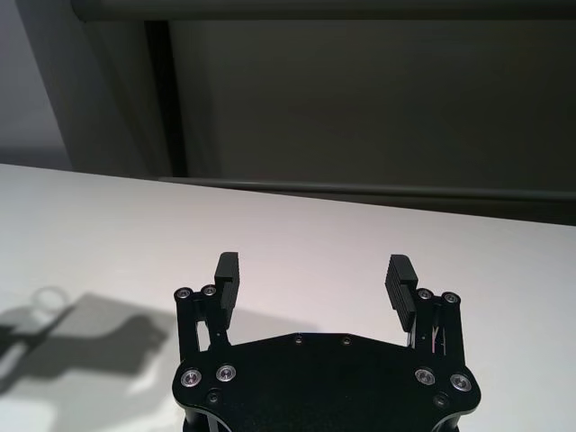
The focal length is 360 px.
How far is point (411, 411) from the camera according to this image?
9.6cm

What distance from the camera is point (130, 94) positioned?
2.595 feet

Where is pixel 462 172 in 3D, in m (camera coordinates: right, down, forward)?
(0.441, -0.122, 0.906)

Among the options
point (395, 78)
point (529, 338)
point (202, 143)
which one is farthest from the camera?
point (202, 143)

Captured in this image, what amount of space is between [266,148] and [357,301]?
0.695 metres

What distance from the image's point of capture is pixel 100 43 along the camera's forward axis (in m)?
0.676

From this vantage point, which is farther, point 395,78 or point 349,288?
point 395,78

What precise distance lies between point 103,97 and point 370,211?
22.96 inches

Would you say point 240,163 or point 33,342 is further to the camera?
point 240,163

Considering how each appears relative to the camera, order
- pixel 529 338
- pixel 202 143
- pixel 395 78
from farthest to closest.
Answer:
pixel 202 143, pixel 395 78, pixel 529 338

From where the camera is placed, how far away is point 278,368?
0.107 m

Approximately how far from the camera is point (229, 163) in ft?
3.198

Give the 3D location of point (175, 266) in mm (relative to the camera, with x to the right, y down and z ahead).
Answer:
(-113, 46, 349)

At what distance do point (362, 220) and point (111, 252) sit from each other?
0.916 feet

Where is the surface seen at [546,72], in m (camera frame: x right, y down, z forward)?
(0.557, -0.320, 0.763)

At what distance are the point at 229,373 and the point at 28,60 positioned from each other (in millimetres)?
639

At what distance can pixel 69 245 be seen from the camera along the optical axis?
14.96 inches

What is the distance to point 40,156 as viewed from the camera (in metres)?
0.617

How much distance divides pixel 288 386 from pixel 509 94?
0.916 meters

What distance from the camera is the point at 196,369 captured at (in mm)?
108

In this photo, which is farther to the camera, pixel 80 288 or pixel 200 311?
pixel 80 288

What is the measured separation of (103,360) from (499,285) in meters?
0.335

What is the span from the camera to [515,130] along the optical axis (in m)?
0.834
